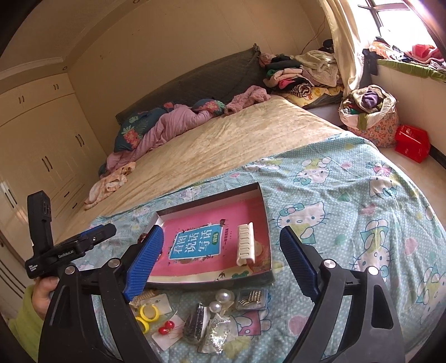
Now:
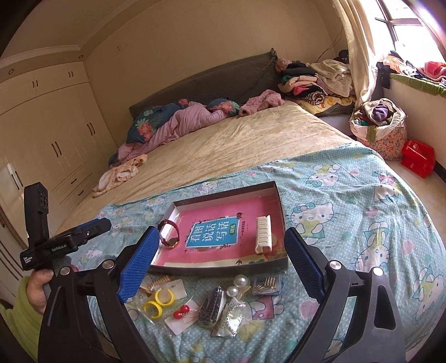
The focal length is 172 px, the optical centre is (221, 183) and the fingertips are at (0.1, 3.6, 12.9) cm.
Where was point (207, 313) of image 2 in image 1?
[190, 329]
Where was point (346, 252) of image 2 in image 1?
[340, 258]
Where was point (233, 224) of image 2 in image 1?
[216, 233]
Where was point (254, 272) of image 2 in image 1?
[239, 285]
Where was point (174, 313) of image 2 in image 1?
[159, 329]
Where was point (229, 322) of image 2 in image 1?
[213, 339]
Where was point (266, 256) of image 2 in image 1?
[251, 267]
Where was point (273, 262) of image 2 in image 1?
[257, 275]
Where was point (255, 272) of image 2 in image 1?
[240, 285]
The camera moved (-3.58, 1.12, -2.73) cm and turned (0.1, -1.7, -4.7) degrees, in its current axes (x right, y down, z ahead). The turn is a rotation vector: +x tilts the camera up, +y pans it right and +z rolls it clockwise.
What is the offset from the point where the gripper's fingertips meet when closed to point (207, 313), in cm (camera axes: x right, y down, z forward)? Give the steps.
In image 1: (190, 329)
Lens distortion: too large to triangulate
Depth by eye ≈ 21.2 cm
Right of the camera ≈ -2.3 cm
Down from the camera ≈ 20.3 cm
From the fingertips = (right, down, depth) - fingertips = (-2.3, 20.3, 21.2) - (0.1, 3.6, 12.9) = (-2.4, 16.7, 8.3) cm
Between the fingers? no
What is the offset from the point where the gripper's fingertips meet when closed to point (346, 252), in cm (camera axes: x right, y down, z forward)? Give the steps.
In image 1: (340, 258)
Lens distortion: too large to triangulate
Depth by eye ≈ 21.4 cm
Right of the camera ≈ 20.9 cm
Down from the camera ≈ 11.5 cm
From the fingertips = (right, down, depth) - fingertips = (20.9, 11.5, 21.4) - (0.1, 3.6, 12.9) = (20.8, 7.9, 8.5) cm
Between the fingers? no
